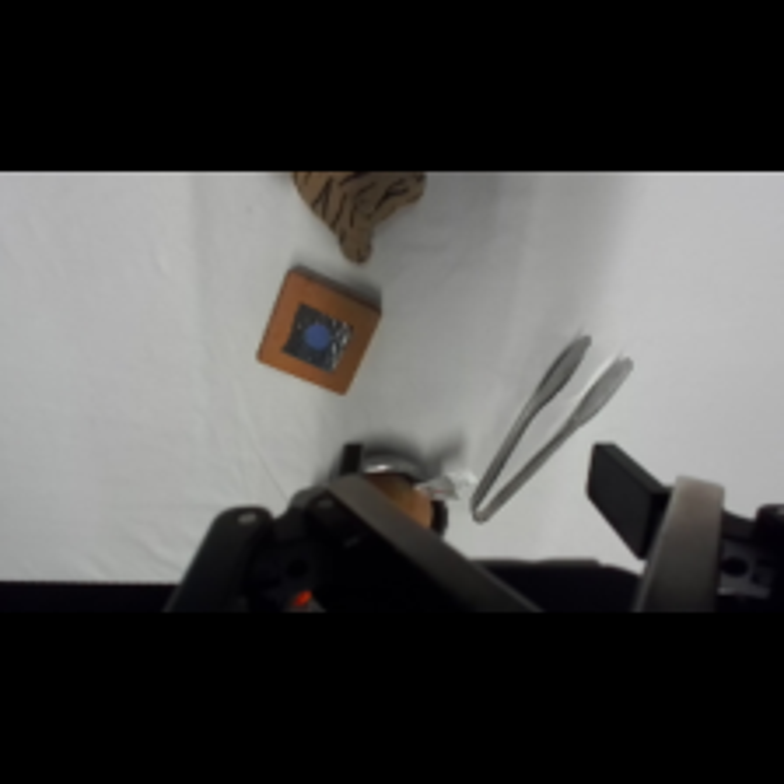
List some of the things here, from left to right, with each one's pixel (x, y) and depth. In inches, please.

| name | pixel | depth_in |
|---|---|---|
| orange square box | [302, 285] | 14.6 |
| tiger plush toy | [351, 204] | 12.1 |
| metal tongs | [568, 362] | 17.5 |

